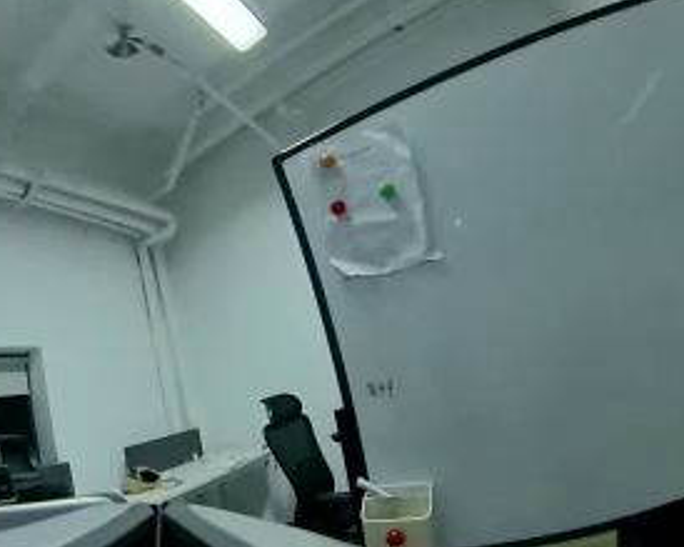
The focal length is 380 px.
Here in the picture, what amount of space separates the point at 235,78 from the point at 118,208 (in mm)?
1401

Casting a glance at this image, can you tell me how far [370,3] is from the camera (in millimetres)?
2714

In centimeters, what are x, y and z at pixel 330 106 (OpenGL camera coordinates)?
(-2.6, 132.1, -306.0)

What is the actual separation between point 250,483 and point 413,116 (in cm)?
268.2

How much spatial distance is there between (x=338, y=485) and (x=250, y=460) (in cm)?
68.0

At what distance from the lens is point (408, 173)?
80.7 cm

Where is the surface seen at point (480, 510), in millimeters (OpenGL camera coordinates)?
(287, -415, -669)

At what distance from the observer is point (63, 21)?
5.610 ft

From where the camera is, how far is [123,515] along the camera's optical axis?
7.6cm

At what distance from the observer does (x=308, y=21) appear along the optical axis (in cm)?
271.3

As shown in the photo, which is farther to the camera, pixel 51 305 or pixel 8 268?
pixel 51 305

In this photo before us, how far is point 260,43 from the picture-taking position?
106.49 inches

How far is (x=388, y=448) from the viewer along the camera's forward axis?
2.407ft

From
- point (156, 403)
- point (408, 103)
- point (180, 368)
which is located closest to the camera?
point (408, 103)

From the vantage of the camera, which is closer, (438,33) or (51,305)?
(51,305)

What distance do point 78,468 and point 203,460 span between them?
1.000m

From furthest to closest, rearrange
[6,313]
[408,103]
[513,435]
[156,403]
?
1. [156,403]
2. [6,313]
3. [408,103]
4. [513,435]

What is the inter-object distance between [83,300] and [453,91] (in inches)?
104.87

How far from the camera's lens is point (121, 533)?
2.71 inches

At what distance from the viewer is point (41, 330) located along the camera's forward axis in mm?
1912

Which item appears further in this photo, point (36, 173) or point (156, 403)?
point (156, 403)

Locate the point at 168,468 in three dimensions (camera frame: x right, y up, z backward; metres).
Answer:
(-1.156, -1.429, -2.319)

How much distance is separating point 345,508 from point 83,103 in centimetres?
327.4
